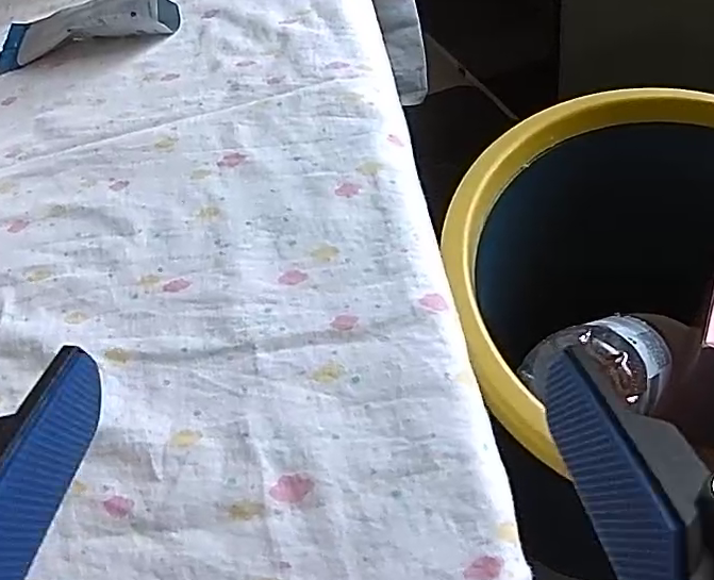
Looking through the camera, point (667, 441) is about 8.8 centimetres away.
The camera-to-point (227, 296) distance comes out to 21.4 centimetres.
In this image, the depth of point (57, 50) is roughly 35.2 centimetres.
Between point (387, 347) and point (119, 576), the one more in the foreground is point (119, 576).
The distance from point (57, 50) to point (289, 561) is 33.4 centimetres.
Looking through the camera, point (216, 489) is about 17.1 centimetres away.
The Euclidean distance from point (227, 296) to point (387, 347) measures 5.7 centimetres.
